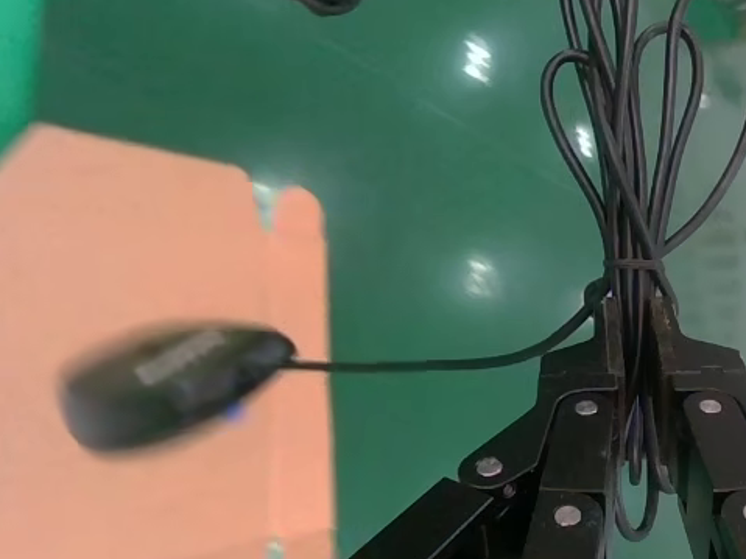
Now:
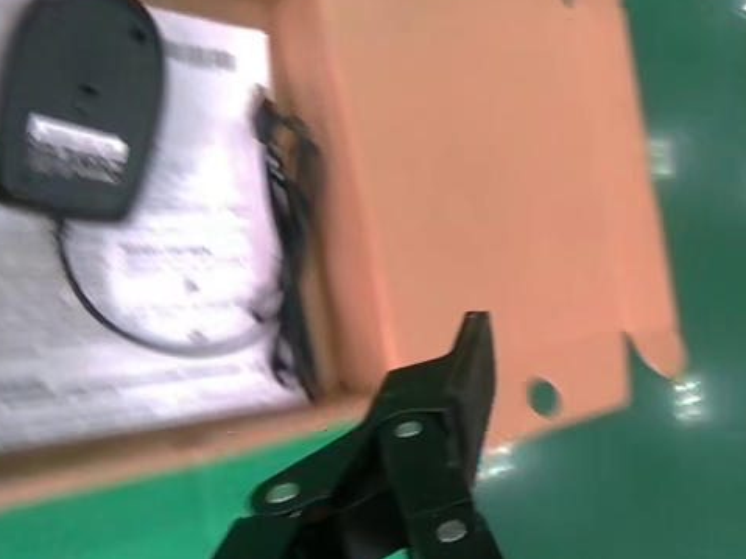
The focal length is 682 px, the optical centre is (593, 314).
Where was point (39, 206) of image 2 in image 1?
out of view
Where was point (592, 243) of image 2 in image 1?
[251, 452]
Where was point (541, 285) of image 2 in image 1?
[176, 499]
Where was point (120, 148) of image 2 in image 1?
out of view
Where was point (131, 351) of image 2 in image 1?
out of view
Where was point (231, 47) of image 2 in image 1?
out of view
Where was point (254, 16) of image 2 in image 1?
out of view
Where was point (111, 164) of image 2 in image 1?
out of view
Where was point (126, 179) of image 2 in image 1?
out of view
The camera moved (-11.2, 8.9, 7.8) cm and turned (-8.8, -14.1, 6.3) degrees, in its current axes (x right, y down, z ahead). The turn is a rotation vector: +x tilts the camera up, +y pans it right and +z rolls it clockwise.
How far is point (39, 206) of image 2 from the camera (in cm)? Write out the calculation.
In image 1: out of view, so can't triangulate
Depth by eye ≈ 30.2 cm
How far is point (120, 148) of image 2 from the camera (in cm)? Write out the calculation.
In image 1: out of view, so can't triangulate
Depth by eye ≈ 32.2 cm
